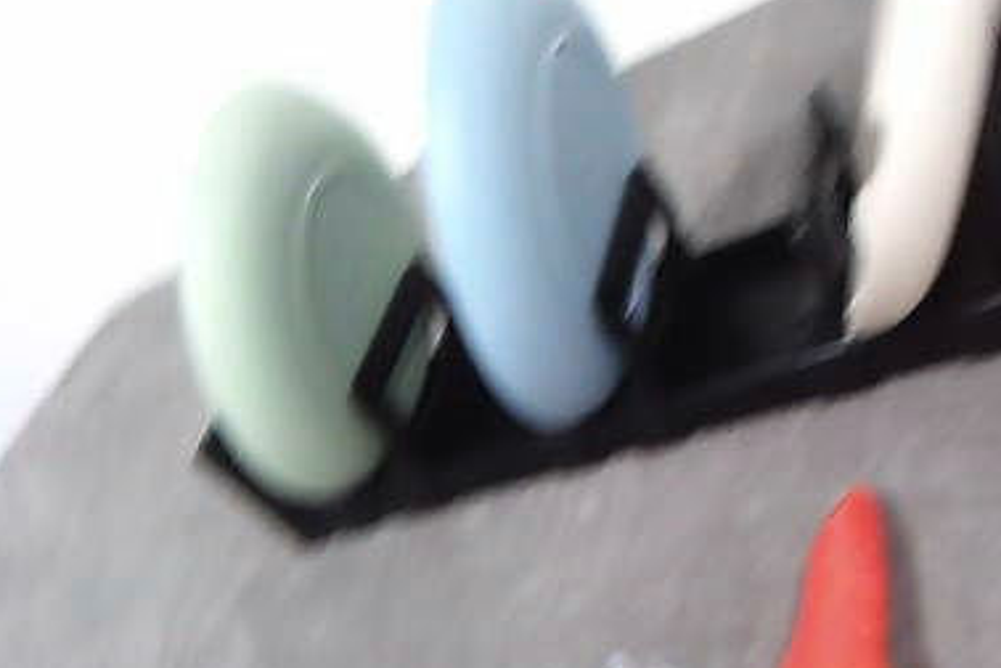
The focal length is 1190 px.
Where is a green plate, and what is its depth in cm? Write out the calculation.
Position in the image: (300, 245)
Endpoints: (256, 478), (326, 106)
Size in pixels = √((326 − 256)² + (478 − 106)²) = 379 px
Actual size ≈ 17.1 cm
Distance from the camera = focal length × actual size ÷ size in pixels = 1190 × 17.1 ÷ 379 = 53.7 cm
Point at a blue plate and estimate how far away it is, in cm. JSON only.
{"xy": [530, 160], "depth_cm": 42.0}
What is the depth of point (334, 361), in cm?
54.3
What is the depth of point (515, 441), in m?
0.554
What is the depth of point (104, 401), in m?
0.956
